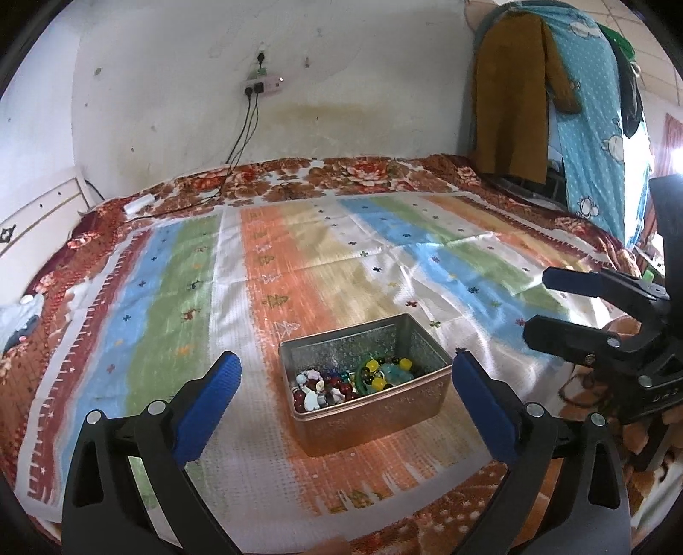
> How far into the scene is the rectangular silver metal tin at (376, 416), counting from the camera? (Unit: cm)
19.3
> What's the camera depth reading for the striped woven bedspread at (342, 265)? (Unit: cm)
49.6
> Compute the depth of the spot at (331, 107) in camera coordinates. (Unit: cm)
101.7
